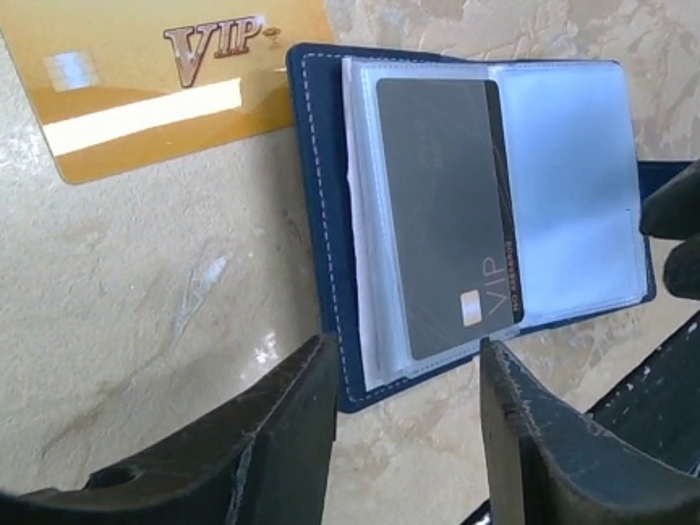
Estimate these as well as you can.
<question>To push the black card @ (439, 125) toward the yellow-gold card @ (148, 49), should I put my hand on the left or right side of the black card @ (439, 125), as seen from the camera?</question>
<answer>right</answer>
<question>A tight bounding box around the yellow-gold card @ (148, 49) must grow to also include the black card @ (439, 125). Which side edge has to be pushed outward, the left or right one?</question>
<answer>right</answer>
